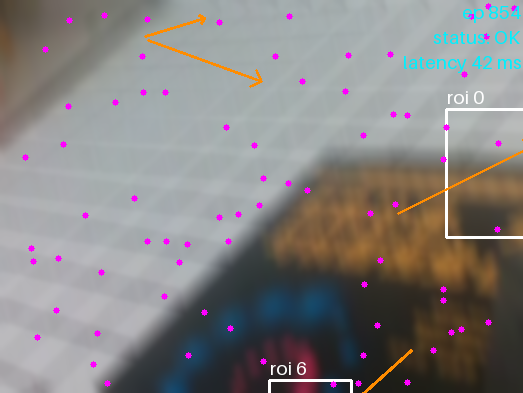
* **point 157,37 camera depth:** 0.968m
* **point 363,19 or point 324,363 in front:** Point 324,363
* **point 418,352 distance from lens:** 0.349m
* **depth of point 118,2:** 1.133m
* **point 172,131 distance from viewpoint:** 0.754m
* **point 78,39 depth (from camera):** 1.103m
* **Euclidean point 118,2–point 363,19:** 0.448m
